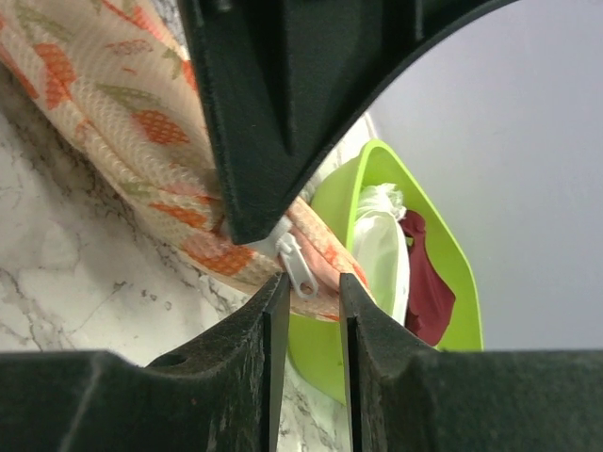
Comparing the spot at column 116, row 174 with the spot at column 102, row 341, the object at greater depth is the spot at column 102, row 341.
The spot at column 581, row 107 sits 502 millimetres from the camera.
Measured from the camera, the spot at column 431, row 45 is 115 millimetres away.
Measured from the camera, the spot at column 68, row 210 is 244 millimetres away.
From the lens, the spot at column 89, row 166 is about 260 millimetres away.
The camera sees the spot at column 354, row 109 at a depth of 126 millimetres.
